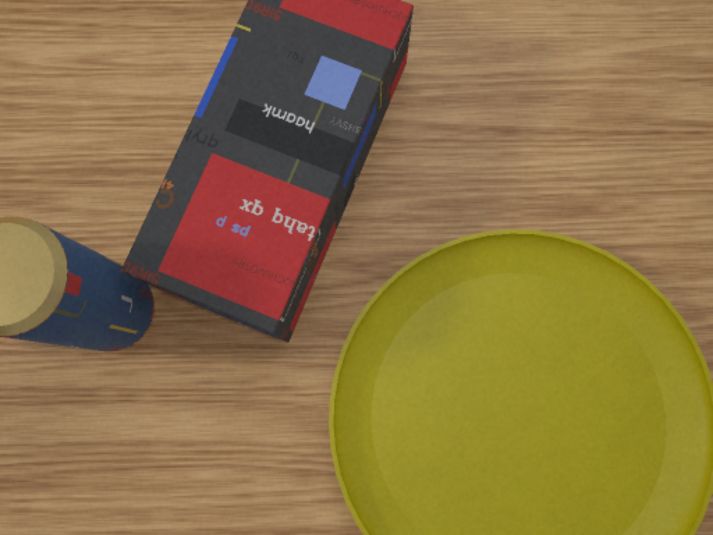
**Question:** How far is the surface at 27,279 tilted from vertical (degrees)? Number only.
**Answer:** 90

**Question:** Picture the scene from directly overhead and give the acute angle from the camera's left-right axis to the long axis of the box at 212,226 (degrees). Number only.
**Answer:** 68

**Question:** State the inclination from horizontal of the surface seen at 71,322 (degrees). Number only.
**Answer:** 90

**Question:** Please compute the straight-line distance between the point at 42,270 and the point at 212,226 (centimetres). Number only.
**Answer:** 9.2

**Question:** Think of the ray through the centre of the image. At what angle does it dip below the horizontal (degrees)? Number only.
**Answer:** 80

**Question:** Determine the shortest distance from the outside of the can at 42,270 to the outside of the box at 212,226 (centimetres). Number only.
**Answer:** 0.4

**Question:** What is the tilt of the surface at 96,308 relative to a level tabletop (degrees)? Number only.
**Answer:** 90

